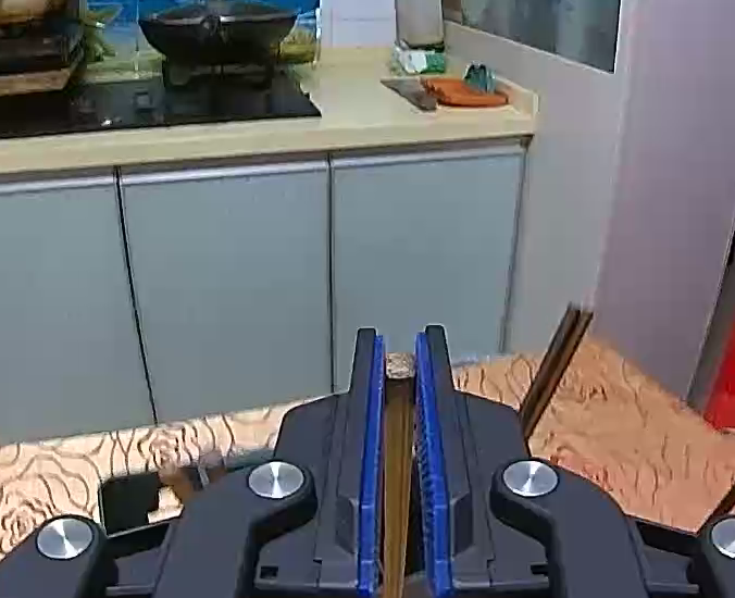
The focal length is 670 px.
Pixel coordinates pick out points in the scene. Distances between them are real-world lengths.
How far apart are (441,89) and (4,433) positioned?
44.65 inches

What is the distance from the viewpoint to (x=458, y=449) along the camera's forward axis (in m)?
0.09

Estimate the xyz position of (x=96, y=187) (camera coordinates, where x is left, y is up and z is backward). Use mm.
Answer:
(449, 171, -1034)

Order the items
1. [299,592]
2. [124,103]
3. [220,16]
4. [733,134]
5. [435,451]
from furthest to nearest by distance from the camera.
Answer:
[124,103]
[220,16]
[733,134]
[435,451]
[299,592]

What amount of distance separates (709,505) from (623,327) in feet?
2.20

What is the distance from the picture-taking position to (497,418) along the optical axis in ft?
0.33

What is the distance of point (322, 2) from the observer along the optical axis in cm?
150.7

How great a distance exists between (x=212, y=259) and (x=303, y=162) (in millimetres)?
235

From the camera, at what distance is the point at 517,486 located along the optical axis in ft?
0.27

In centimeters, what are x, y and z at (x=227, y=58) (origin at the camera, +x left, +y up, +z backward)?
(27.2, 45.4, -120.5)

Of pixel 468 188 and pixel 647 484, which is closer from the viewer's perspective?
pixel 647 484

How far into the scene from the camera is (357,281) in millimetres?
1261

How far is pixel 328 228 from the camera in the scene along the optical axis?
118.9 cm

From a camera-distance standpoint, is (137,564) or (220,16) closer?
(137,564)

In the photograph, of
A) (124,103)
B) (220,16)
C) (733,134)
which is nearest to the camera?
(733,134)

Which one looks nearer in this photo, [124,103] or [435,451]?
[435,451]

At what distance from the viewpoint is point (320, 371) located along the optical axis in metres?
1.34

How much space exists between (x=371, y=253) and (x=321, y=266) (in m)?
0.10

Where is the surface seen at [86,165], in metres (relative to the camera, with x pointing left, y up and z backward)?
(0.463, 0.204, -1.016)

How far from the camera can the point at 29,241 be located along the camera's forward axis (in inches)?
41.15

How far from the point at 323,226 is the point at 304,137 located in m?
0.17

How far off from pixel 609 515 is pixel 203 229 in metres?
1.10

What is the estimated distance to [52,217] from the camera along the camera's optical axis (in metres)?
1.04
